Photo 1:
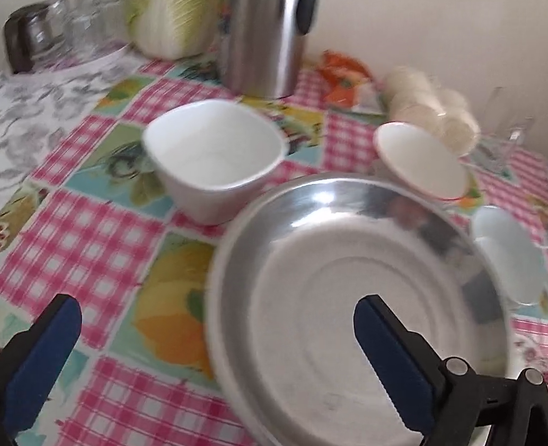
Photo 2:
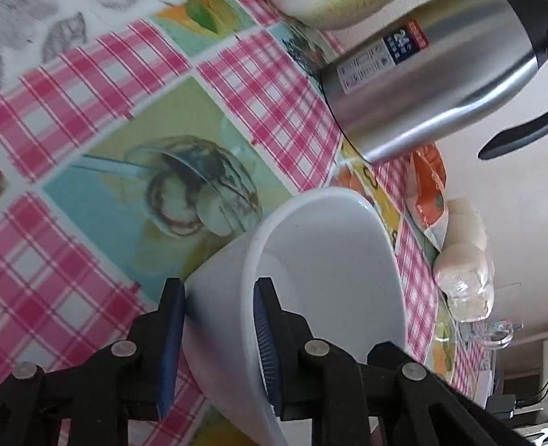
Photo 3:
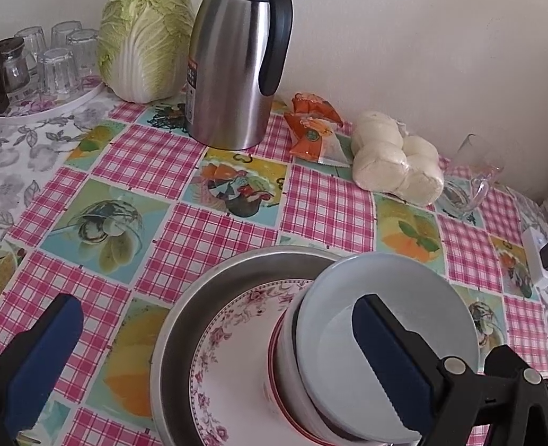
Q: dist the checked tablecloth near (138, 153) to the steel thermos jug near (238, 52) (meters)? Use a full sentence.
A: Between the checked tablecloth near (138, 153) and the steel thermos jug near (238, 52), the distance is 0.189 m.
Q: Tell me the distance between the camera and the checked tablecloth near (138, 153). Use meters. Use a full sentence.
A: Measured from the camera, the checked tablecloth near (138, 153) is 0.403 m away.
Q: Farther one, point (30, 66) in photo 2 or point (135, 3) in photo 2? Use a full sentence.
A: Depth comparison of point (30, 66) in photo 2 and point (135, 3) in photo 2: the farther is point (135, 3) in photo 2.
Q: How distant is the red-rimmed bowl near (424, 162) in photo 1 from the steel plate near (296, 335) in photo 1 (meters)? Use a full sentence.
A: The red-rimmed bowl near (424, 162) in photo 1 lies at a distance from the steel plate near (296, 335) in photo 1 of about 0.254 m.
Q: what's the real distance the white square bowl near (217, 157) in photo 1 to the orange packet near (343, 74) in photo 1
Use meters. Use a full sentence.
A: The 3D distance between the white square bowl near (217, 157) in photo 1 and the orange packet near (343, 74) in photo 1 comes to 0.242 m.
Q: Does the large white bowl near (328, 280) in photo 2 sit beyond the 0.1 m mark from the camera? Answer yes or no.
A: yes
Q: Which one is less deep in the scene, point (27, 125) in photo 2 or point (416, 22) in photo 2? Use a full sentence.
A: Between point (27, 125) in photo 2 and point (416, 22) in photo 2, the one closer to the camera is point (27, 125) in photo 2.
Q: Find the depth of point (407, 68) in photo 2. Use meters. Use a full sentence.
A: The distance between the lens and point (407, 68) in photo 2 is 0.250 m.
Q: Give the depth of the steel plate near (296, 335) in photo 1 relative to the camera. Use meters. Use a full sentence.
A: From where the picture was taken, the steel plate near (296, 335) in photo 1 is about 0.200 m away.
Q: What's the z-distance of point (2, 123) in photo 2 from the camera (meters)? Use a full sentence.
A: Measured from the camera, point (2, 123) in photo 2 is 0.097 m away.
